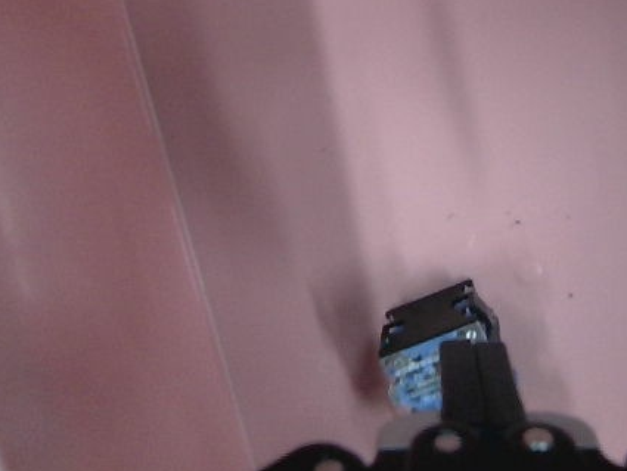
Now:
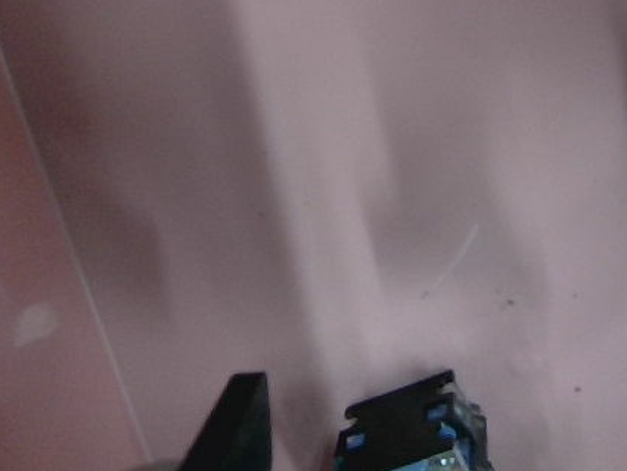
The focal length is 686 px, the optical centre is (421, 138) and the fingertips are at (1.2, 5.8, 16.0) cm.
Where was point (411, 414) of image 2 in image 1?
[440, 307]
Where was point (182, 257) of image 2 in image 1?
[259, 189]
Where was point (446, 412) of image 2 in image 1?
[468, 303]
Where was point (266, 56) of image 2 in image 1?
[334, 25]
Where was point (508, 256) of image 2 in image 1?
[516, 184]
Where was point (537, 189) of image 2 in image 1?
[539, 131]
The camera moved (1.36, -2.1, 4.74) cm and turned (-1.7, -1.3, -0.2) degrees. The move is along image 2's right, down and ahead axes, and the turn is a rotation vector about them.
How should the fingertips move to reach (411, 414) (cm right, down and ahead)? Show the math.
In image 1: (440, 307)
Lens distortion: small
Corrected for the turn = (440, 307) rotated by (1.7, 1.3, 0.2) degrees = (455, 286)
Shift in y = 286 - 414 = -128 px
Pixels from centre = 286 - 138 = 148 px
Depth = (focal length * move down - pixels from centre * move ahead) / shift = (686 * (-2.1) - 148 * 4.74) / (-128) = (-1440.6 - 701.52) / (-128) = -2142.12 / (-128) = 16.7 cm
Right of the camera = (x - centre x) * depth / focal length = (411 - 421) * 16.7 / 686 = -0.2 cm
Down from the camera = (y - centre y) * depth / focal length = (414 - 138) * 16.7 / 686 = 6.7 cm
From the fingertips = (right, down, depth) - fingertips = (-0.2, 6.7, 16.7) - (1.2, 5.8, 16.0) = (-1.4, 0.9, 0.7) cm
If I closed now, would that point be between the fingertips? maybe
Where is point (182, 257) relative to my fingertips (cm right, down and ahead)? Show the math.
In image 1: (259, 189)
Lens distortion: small
Corrected for the turn = (259, 189) rotated by (1.7, 1.3, 0.2) degrees = (275, 168)
Shift in x = 275 - 182 = 93 px
Pixels from centre = 275 - 421 = -146 px
Depth = (focal length * move right - pixels from centre * move ahead) / shift = (686 * 1.36 - (-146) * 4.74) / 93 = (932.96 - (-692.04)) / 93 = 1625 / 93 = 17.5 cm
Right of the camera = (x - centre x) * depth / focal length = (182 - 421) * 17.5 / 686 = -6.1 cm
Down from the camera = (y - centre y) * depth / focal length = (257 - 138) * 17.5 / 686 = 3.0 cm
From the fingertips = (right, down, depth) - fingertips = (-6.1, 3.0, 17.5) - (1.2, 5.8, 16.0) = (-7.3, -2.8, 1.5) cm
If I closed now, would that point be between the fingertips? no
